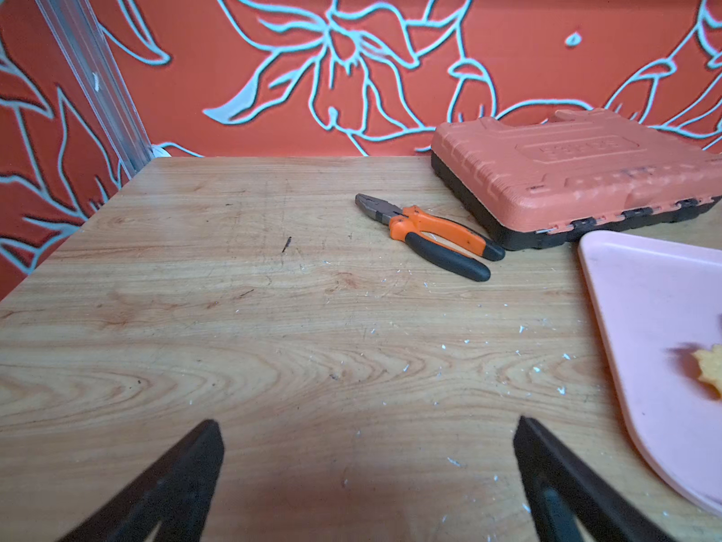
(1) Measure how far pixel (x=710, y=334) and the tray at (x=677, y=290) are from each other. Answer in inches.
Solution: ~1.7 in
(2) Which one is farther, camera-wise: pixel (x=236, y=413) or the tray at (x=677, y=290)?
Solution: the tray at (x=677, y=290)
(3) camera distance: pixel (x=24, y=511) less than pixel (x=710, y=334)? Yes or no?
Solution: yes
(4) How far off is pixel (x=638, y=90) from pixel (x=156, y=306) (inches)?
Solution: ~25.7 in
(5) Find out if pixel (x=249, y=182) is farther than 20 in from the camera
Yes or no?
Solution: no
